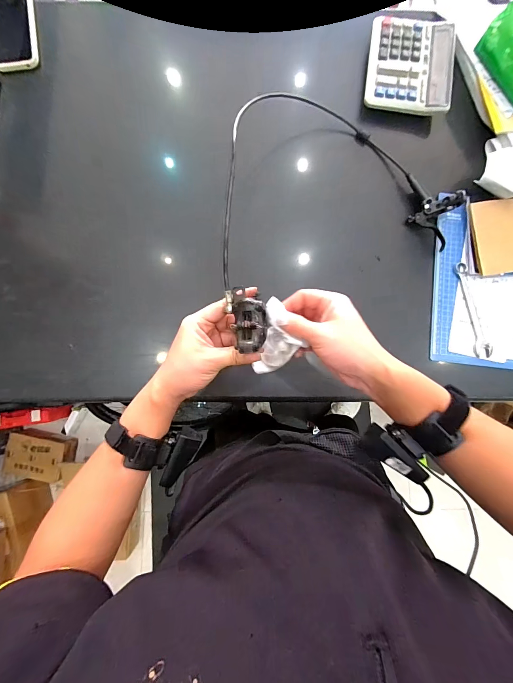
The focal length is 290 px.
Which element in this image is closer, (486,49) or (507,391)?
(486,49)

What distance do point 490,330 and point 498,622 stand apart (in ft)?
1.52

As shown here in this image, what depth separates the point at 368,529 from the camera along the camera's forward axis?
9.64 inches

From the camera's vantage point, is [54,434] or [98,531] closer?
[98,531]

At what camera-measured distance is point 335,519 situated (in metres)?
0.25

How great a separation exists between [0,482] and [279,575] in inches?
67.72

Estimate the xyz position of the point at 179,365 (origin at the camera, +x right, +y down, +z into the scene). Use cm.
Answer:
(-8.5, 2.6, 32.7)

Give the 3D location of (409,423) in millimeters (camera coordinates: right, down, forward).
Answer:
(151, 81, 289)

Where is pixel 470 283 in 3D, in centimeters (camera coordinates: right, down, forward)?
(38.8, -10.5, 53.4)

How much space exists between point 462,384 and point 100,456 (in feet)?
2.98

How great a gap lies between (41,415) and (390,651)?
1411mm

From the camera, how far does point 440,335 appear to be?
1.725 ft

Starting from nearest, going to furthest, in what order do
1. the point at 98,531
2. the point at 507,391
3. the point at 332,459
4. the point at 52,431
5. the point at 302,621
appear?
the point at 302,621 < the point at 98,531 < the point at 332,459 < the point at 507,391 < the point at 52,431

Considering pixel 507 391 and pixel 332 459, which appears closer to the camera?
pixel 332 459

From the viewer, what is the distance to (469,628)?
0.18m

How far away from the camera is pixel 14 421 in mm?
1233

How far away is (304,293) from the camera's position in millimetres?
336

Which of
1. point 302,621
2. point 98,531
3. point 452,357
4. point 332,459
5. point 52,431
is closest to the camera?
point 302,621

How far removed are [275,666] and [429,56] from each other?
0.87m

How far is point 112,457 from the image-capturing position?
0.31 m

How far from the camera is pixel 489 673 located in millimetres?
157

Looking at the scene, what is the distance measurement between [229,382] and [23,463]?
1299 millimetres

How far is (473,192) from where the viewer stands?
1.784 feet
